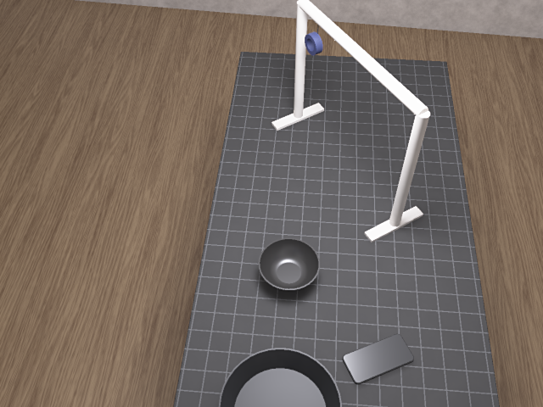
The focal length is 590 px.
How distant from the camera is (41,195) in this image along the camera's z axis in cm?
272.2

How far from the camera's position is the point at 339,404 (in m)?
1.156

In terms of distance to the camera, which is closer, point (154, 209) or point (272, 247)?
point (272, 247)

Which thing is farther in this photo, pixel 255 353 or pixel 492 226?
pixel 492 226

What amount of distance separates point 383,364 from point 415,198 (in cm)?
47.2

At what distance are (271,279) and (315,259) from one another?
11.2cm

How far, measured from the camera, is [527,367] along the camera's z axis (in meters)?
2.194

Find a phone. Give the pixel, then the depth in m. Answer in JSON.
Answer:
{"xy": [377, 359], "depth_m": 1.251}

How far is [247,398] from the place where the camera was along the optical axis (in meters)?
1.204

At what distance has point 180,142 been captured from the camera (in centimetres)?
292.9

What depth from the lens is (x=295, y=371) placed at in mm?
1239

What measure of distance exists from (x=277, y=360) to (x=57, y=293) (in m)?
1.460

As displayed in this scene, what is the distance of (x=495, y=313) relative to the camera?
7.657 feet

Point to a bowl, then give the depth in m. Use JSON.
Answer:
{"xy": [288, 264], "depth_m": 1.404}

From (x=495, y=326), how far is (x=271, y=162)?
1.252 m

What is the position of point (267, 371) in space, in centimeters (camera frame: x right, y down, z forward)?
(-0.8, 35.2, 123.9)

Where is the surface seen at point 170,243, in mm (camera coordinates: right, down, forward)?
(-436, 173, 2550)

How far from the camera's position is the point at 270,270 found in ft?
4.552

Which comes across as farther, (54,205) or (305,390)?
(54,205)
